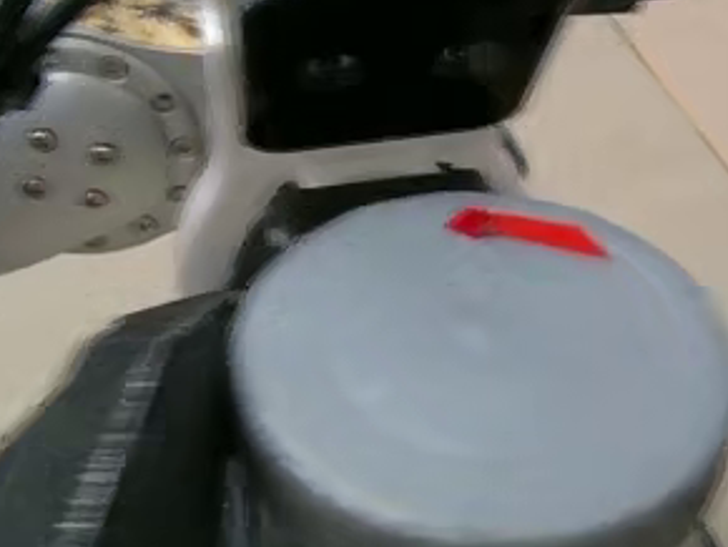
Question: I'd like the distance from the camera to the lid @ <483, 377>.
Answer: 9 centimeters

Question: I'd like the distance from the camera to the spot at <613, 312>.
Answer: 9 centimeters

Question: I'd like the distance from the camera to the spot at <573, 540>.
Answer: 7 centimeters

